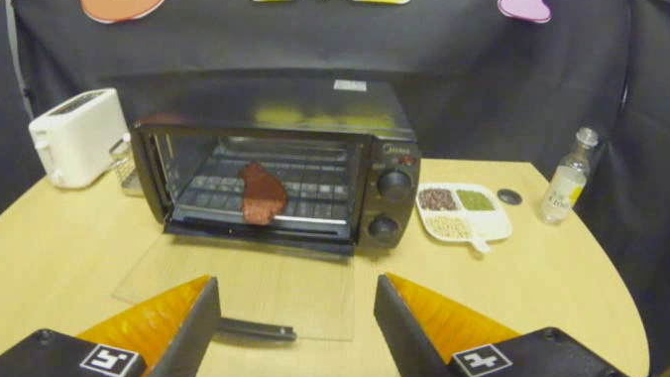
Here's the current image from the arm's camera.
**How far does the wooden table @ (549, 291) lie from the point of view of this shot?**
0.36 m

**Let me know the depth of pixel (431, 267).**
0.42 m

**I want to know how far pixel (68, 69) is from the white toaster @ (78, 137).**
0.35 m

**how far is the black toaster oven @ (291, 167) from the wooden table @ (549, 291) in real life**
0.49 m

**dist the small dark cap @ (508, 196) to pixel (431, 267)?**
0.26 m

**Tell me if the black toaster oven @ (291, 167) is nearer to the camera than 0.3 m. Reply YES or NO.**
NO

